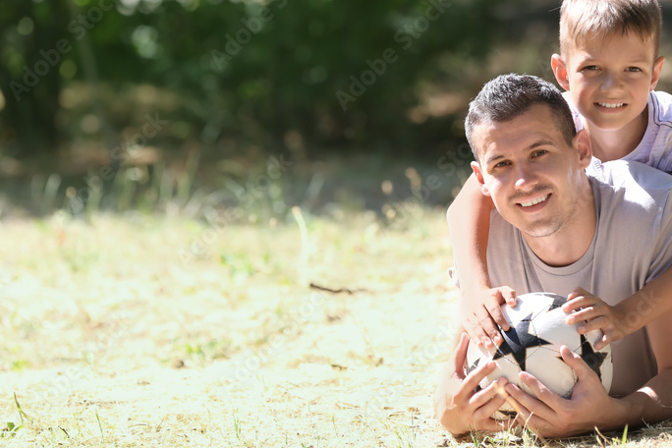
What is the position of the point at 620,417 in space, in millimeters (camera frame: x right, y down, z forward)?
(947, 643, 6503)

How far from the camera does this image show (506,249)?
701 centimetres

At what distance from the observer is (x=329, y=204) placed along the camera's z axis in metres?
15.1

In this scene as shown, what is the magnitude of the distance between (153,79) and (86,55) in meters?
1.62

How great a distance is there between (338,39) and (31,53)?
12.8ft

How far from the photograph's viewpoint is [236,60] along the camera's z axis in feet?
61.5

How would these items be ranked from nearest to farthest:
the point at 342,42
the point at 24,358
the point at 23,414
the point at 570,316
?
the point at 570,316 → the point at 23,414 → the point at 24,358 → the point at 342,42

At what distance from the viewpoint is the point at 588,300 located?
20.5ft

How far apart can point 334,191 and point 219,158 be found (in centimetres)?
357

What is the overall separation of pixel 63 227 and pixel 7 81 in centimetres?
714

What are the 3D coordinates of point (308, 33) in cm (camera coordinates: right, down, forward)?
(-26, -180, 1844)

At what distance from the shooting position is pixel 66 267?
41.6 ft

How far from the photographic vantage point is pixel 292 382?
8294 millimetres

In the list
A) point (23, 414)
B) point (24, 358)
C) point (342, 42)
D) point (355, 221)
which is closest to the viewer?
point (23, 414)

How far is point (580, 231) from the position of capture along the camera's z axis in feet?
22.0

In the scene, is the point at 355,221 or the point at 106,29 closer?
the point at 355,221

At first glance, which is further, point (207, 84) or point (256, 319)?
point (207, 84)

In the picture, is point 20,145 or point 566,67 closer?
point 566,67

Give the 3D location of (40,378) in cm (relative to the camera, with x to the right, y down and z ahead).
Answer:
(-136, 71, 897)

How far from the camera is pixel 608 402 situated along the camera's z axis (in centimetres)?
641

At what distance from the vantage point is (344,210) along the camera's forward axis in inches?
565

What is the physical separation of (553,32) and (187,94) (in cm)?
906

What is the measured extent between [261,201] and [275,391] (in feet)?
23.1
